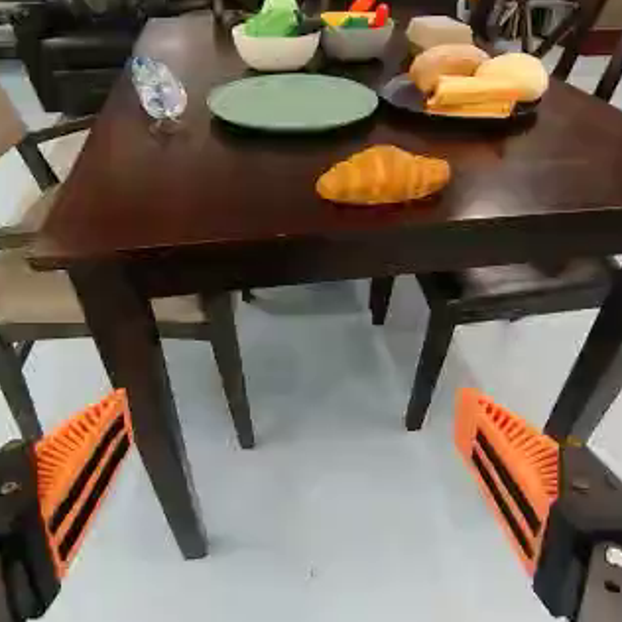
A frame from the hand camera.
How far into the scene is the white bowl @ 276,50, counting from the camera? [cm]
83.7 cm or so.
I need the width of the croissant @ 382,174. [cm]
The croissant @ 382,174: about 6.2 cm.
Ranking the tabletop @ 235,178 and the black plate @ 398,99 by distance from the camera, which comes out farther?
The black plate, by depth.
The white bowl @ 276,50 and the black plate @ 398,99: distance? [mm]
Around 253 mm, point to point.
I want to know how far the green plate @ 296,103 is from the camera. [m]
Somewhere near 0.722 m.
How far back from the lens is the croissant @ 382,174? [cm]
47.0 cm, roughly.
